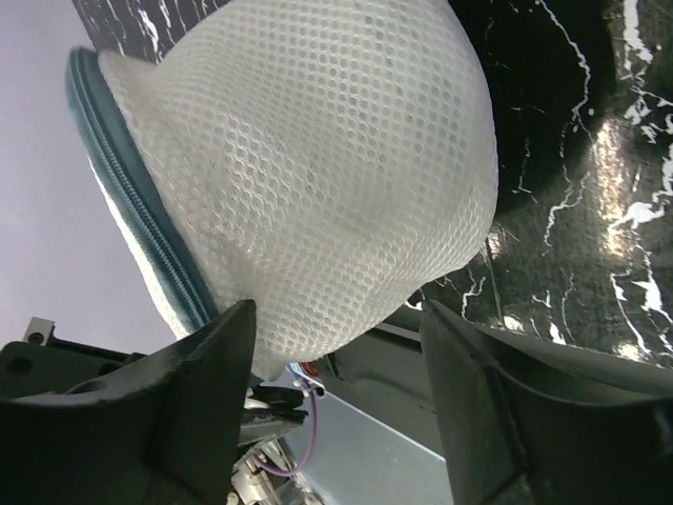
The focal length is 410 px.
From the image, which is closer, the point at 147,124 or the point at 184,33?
the point at 147,124

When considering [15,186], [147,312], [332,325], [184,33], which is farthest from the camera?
[147,312]

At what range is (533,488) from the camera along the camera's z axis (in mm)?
68

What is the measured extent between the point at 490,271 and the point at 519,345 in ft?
0.171

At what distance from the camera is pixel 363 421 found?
481 mm

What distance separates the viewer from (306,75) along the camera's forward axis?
14.1cm

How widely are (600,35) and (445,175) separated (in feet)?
0.258

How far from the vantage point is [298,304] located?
151 mm

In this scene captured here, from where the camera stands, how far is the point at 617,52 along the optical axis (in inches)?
5.87

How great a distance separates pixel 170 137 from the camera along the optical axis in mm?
130

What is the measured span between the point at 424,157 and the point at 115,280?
0.664 metres

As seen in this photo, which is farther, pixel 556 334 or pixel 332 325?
pixel 556 334

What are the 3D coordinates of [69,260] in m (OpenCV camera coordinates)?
(-0.417, 0.005, 0.628)

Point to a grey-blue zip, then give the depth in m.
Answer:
(137, 210), 0.127 m

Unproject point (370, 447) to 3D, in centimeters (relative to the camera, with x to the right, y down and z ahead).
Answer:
(3.7, 23.3, 50.2)

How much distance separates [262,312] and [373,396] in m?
0.311

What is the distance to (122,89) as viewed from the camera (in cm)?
12.7

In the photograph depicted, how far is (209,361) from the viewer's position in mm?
99
